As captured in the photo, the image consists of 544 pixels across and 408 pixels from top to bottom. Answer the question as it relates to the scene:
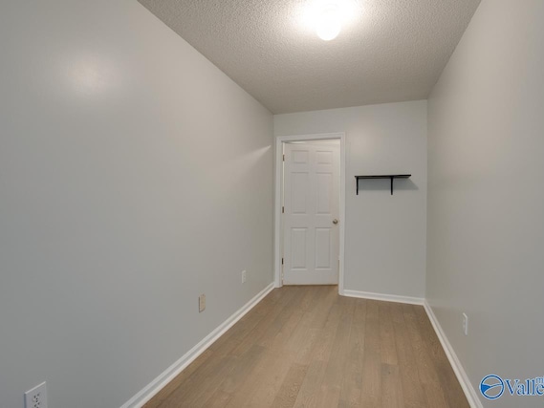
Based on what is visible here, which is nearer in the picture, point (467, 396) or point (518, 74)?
point (518, 74)

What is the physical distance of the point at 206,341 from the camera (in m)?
2.26

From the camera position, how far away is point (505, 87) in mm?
1324

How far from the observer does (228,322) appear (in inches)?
102

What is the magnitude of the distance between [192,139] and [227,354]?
1648mm

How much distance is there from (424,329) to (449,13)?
2.47 metres

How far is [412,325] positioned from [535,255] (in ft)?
6.24

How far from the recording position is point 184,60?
6.55 feet

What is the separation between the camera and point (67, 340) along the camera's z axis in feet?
4.08

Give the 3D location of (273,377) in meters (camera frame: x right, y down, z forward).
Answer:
(0.01, 1.16, 1.89)

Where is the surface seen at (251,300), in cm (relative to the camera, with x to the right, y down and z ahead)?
(-22, 107, 313)

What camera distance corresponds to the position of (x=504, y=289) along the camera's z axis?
133cm

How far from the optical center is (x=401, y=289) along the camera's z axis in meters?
3.32

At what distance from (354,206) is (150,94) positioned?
2.59 meters

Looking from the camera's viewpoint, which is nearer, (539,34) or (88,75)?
(539,34)

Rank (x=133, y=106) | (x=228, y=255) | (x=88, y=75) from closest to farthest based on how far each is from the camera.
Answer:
(x=88, y=75)
(x=133, y=106)
(x=228, y=255)

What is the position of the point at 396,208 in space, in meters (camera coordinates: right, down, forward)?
(1.44, 0.05, 3.32)

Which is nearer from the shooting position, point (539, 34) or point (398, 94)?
point (539, 34)

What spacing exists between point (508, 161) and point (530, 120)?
0.23 meters

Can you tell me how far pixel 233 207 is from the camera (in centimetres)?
272

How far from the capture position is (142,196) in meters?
1.65

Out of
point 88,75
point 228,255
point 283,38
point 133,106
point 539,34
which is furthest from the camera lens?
point 228,255

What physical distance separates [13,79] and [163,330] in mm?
1527
